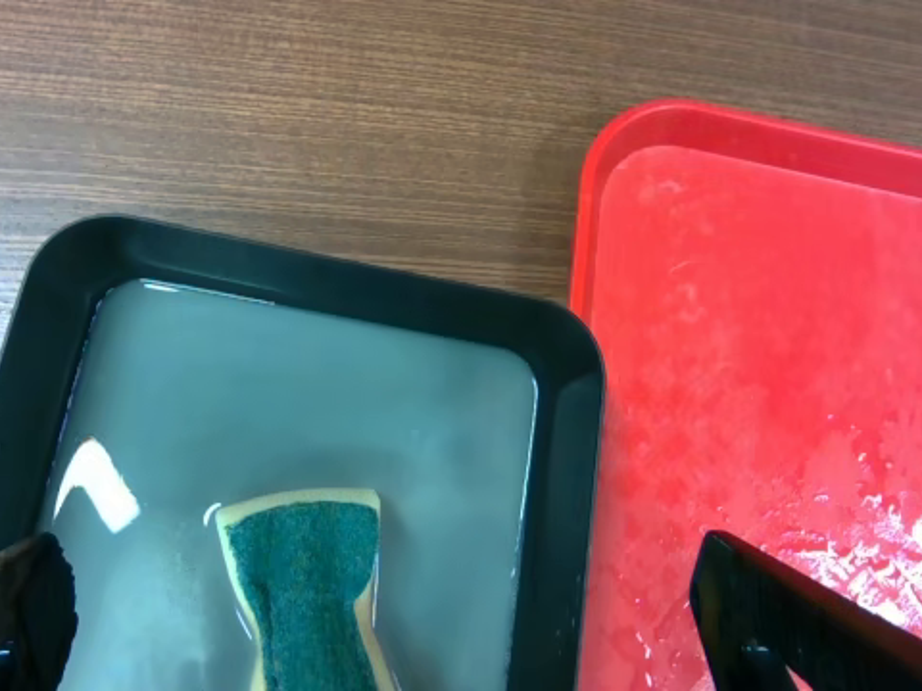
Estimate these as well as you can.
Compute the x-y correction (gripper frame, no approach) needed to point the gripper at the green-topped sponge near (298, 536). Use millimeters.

Shift 26 mm left and 66 mm down.

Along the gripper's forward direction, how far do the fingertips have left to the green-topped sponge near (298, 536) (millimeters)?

Around 77 mm to go.

